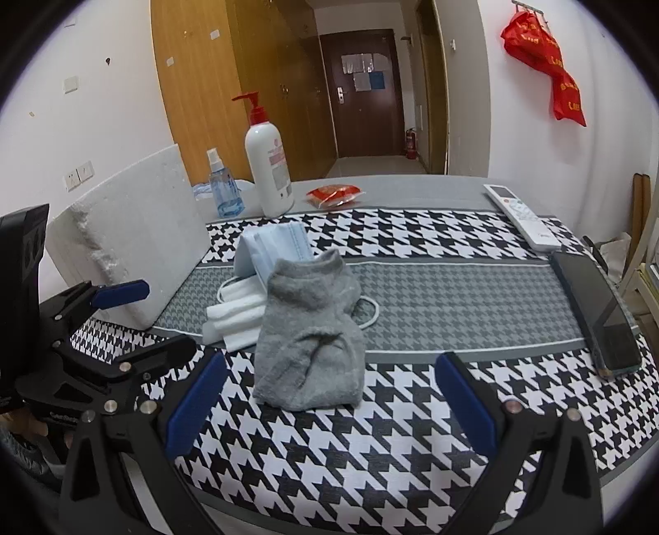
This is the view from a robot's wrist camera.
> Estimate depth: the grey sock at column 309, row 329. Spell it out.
Fifteen centimetres
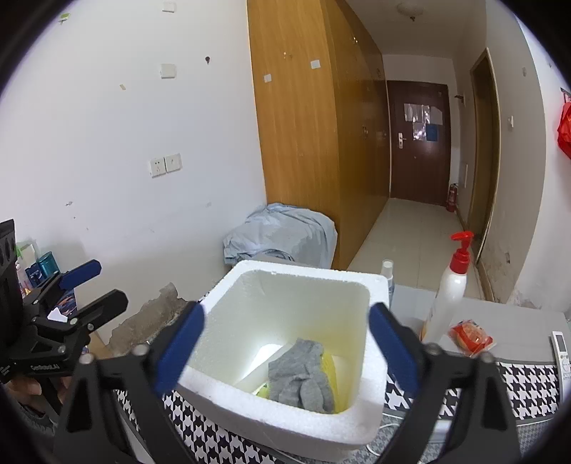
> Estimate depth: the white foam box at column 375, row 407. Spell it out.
Ten centimetres
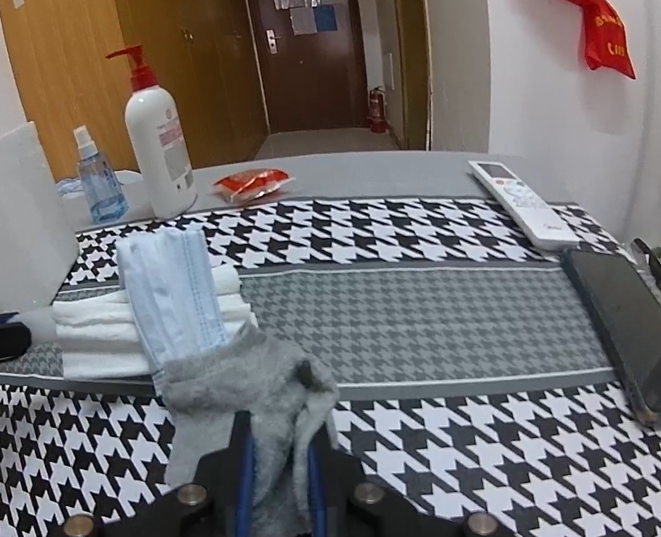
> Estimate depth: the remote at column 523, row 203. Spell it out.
Thirty-two centimetres
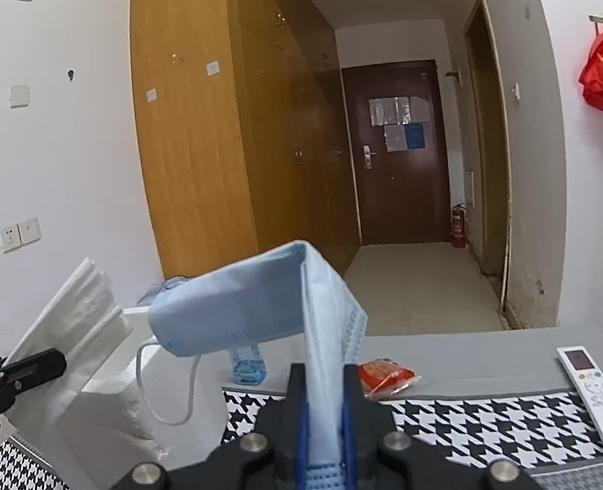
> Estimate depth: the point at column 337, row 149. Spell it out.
Three hundred seventeen centimetres
